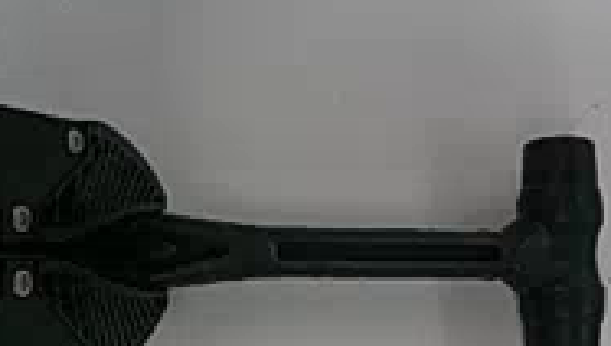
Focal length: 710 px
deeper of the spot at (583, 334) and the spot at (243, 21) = the spot at (243, 21)
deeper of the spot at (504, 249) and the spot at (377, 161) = the spot at (377, 161)
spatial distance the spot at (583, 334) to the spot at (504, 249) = 0.035m
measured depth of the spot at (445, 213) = 0.231m
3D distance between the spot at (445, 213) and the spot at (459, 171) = 0.015m
